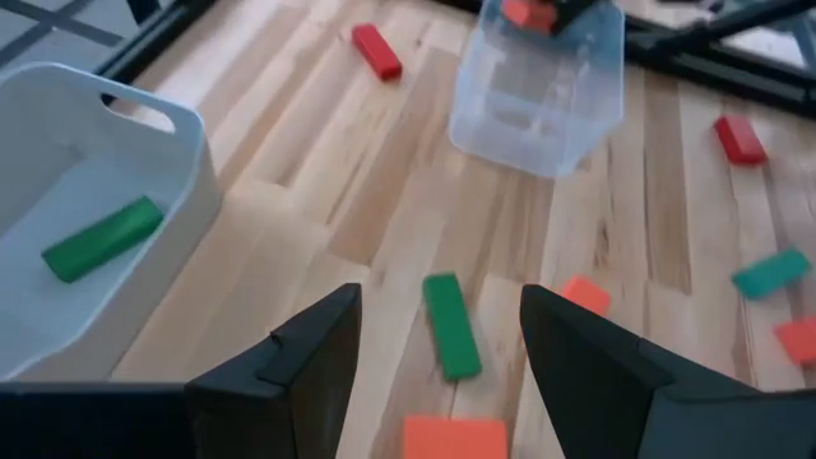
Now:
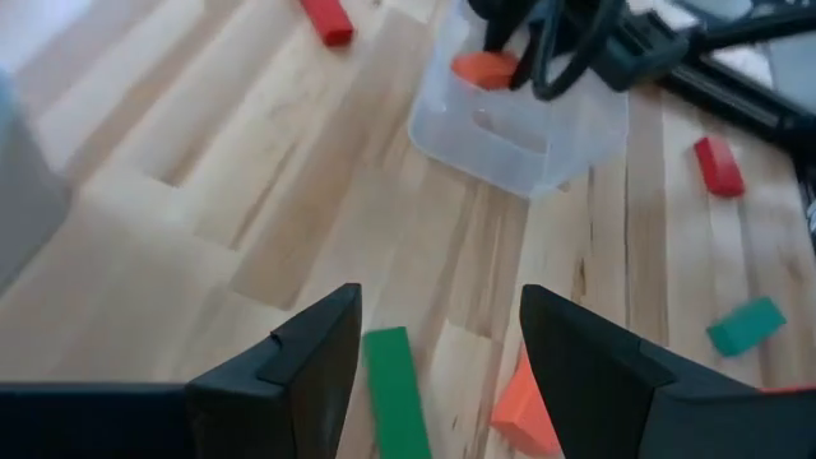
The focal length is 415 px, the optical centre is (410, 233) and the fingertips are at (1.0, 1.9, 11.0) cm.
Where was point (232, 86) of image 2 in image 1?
[318, 117]
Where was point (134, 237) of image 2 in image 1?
[262, 222]
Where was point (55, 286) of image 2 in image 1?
[217, 255]
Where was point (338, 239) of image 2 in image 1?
[401, 216]
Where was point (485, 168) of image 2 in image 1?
[512, 157]
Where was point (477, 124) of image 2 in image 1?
[501, 122]
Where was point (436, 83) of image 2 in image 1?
[467, 96]
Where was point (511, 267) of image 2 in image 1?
[541, 232]
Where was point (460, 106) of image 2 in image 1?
[486, 110]
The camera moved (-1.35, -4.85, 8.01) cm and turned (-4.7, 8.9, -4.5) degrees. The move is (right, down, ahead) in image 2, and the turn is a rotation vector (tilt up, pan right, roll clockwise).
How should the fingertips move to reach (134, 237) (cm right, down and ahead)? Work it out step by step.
Match in image 1: (262, 222)
Lens distortion: small
Without the rotation = (262, 222) rotated by (4.7, -8.9, 4.5) degrees = (186, 171)
Parallax in y = 171 − 237 = -66 px
Pixels from centre = 171 − 233 = -62 px
Depth = (focal length × move down − pixels from centre × move ahead) / parallax = (415 × (-4.85) − (-62) × 8.01) / (-66) = (-2012.75 − (-496.62)) / (-66) = -1516.13 / (-66) = 23.0 cm
Right of the camera ≈ -15.5 cm
Down from the camera ≈ 0.2 cm
Offset = (right, down, depth) − fingertips = (-15.5, 0.2, 23.0) − (1.0, 1.9, 11.0) = (-16.5, -1.7, 12.0) cm
Between the fingers? no
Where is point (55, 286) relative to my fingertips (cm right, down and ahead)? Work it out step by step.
Match in image 1: (217, 255)
Lens distortion: small
Without the rotation = (217, 255) rotated by (4.7, -8.9, 4.5) degrees = (132, 202)
Parallax in y = 202 − 286 = -84 px
Pixels from centre = 202 − 233 = -31 px
Depth = (focal length × move down − pixels from centre × move ahead) / parallax = (415 × (-4.85) − (-31) × 8.01) / (-84) = (-2012.75 − (-248.31)) / (-84) = -1764.44 / (-84) = 21.0 cm
Right of the camera ≈ -18.3 cm
Down from the camera ≈ 2.7 cm
Offset = (right, down, depth) − fingertips = (-18.3, 2.7, 21.0) − (1.0, 1.9, 11.0) = (-19.3, 0.8, 10.0) cm
Between the fingers? no
